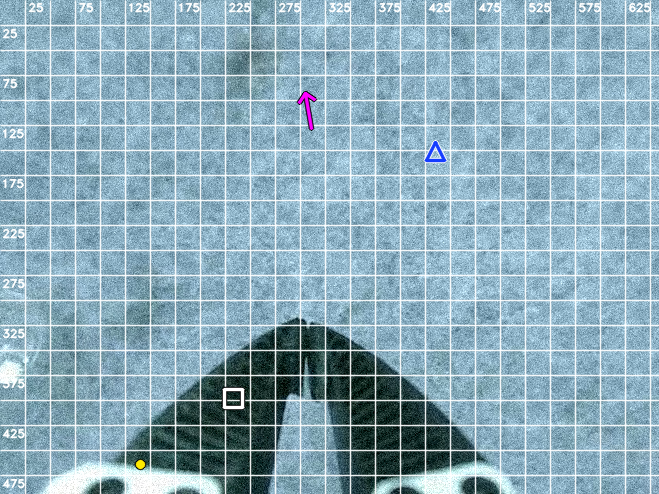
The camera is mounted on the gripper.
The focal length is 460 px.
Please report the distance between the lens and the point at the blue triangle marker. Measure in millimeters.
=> 134 millimeters.
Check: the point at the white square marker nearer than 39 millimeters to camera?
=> No.
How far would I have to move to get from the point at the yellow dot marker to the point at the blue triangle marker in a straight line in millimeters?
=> 104 millimeters.
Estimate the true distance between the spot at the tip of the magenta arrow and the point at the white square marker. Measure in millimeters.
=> 82 millimeters.
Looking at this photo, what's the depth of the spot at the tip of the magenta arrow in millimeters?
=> 129 millimeters.
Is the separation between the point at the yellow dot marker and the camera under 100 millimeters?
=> Yes.
